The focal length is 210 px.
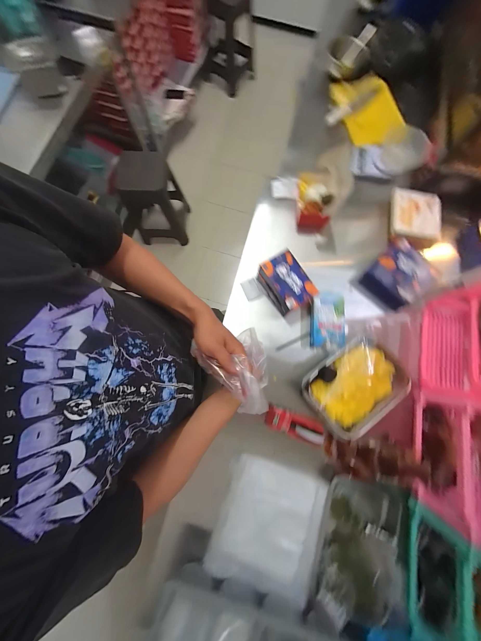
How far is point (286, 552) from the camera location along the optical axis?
0.557 metres

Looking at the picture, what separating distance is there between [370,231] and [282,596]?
142.2cm

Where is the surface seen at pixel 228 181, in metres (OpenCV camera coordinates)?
(-0.114, -1.367, 2.021)

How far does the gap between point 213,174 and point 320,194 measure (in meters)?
1.686

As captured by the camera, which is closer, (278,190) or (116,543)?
(116,543)

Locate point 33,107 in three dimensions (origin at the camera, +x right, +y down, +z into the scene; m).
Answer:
(-0.956, -0.986, 0.948)

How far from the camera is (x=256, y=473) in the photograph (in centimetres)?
65.1

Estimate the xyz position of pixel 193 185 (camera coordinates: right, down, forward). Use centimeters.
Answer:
(-45.6, -130.9, 198.4)

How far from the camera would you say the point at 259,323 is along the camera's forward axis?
33.43 inches

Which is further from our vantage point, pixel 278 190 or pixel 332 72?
pixel 332 72

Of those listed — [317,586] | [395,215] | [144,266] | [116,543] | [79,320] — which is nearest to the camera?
[79,320]

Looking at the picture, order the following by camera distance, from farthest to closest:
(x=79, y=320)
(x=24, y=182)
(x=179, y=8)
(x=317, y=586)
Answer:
(x=179, y=8) → (x=317, y=586) → (x=24, y=182) → (x=79, y=320)

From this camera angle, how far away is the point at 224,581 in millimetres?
551

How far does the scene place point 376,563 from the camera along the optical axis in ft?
1.790

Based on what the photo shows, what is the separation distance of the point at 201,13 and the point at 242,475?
9.683ft

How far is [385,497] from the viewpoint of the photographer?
617mm

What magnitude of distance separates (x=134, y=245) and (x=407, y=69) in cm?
147.2

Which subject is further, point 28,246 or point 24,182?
point 24,182

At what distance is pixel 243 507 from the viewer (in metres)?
0.599

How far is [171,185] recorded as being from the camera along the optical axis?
147.1cm

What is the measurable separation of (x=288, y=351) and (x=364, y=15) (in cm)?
174.1

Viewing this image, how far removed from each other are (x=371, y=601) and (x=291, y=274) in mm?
877

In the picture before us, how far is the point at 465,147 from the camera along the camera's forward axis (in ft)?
2.178
